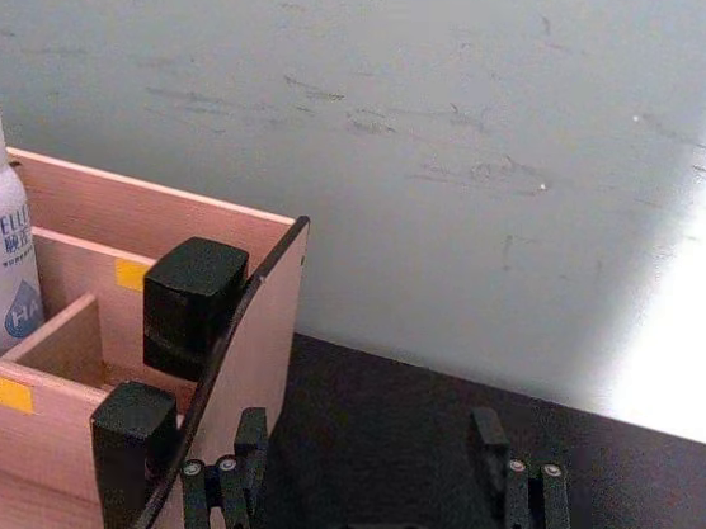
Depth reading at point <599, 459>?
33.4 centimetres

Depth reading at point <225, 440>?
20.3 centimetres

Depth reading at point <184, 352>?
18.2 centimetres

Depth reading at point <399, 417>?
33.4 centimetres

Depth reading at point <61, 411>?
17.8 centimetres

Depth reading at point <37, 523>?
19.0 centimetres

